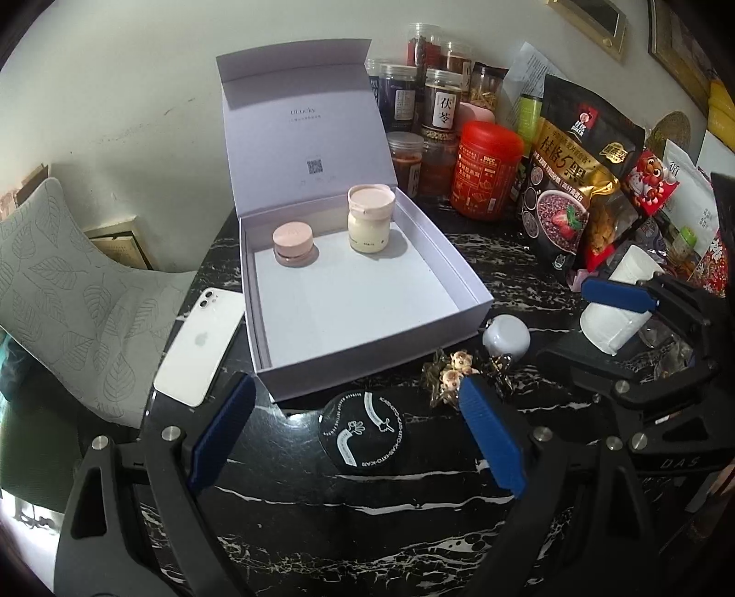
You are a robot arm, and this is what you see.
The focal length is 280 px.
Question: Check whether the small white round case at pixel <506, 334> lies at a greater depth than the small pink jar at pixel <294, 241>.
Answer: No

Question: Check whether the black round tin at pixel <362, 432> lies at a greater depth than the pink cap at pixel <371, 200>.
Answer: No

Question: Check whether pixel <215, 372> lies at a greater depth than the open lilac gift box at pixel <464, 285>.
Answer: No

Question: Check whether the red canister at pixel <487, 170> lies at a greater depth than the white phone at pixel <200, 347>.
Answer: Yes

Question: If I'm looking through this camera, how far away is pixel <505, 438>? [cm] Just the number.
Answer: 7.0

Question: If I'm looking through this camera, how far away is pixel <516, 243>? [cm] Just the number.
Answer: 40.2

